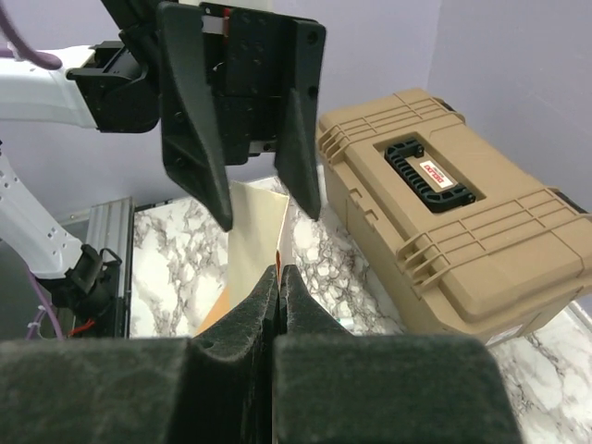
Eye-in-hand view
distance camera to the spot at pixel [420, 269] (mm):
421
the spot at pixel [191, 111] z-depth (mm):
197
the spot at pixel [141, 52] range from camera (mm):
278
distance from camera to the spot at pixel [418, 263] (mm):
438
how much farther the spot at pixel [419, 40] is than the spot at pixel [191, 49] (mm):
584
the spot at pixel [420, 269] / the spot at pixel [418, 263] distance (mm):
19
the spot at pixel [167, 129] z distance from camera (mm):
220
